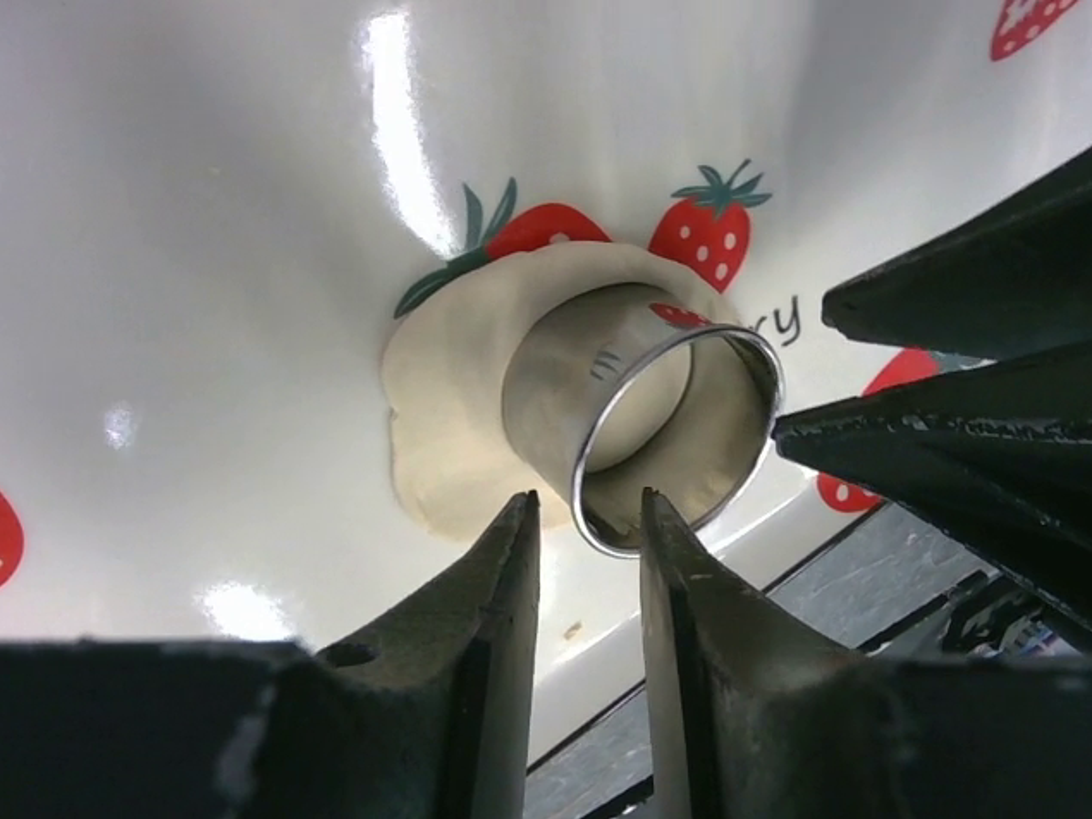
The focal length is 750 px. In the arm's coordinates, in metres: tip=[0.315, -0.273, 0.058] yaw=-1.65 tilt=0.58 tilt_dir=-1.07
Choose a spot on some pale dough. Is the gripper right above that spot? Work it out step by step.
Pale dough: pixel (458, 472)
Going straight down, the gripper lands at: (548, 458)
Offset right in the picture ≈ -0.014 m
Offset up in the picture ≈ -0.017 m
Picture right, in the arm's axes = (cos(yaw), sin(yaw)) = (cos(-1.65), sin(-1.65)) = (-0.079, -0.997)
Picture up, in the arm's axes = (-sin(yaw), cos(yaw)) = (0.997, -0.079)
Move = offset right × picture right + offset up × picture up = -0.014 × (-0.079, -0.997) + (-0.017) × (0.997, -0.079) = (-0.016, 0.015) m
Target = tip + move = (0.315, -0.273) + (-0.016, 0.015) = (0.299, -0.258) m
Length of the move = √((-0.016)² + 0.015²) = 0.022 m
Lined up (within 0.02 m)? 0.022 ≥ 0.02, so no
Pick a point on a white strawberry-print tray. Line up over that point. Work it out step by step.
White strawberry-print tray: pixel (179, 184)
Going straight down, the gripper lands at: (548, 458)
Offset right in the picture ≈ -0.055 m
Offset up in the picture ≈ 0.061 m
Picture right, in the arm's axes = (cos(yaw), sin(yaw)) = (cos(-1.65), sin(-1.65)) = (-0.079, -0.997)
Picture up, in the arm's axes = (-sin(yaw), cos(yaw)) = (0.997, -0.079)
Move = offset right × picture right + offset up × picture up = -0.055 × (-0.079, -0.997) + 0.061 × (0.997, -0.079) = (0.065, 0.050) m
Target = tip + move = (0.315, -0.273) + (0.065, 0.050) = (0.380, -0.223) m
Length of the move = √(0.065² + 0.050²) = 0.082 m
Already lined up (within 0.02 m)? 0.082 ≥ 0.02, so no
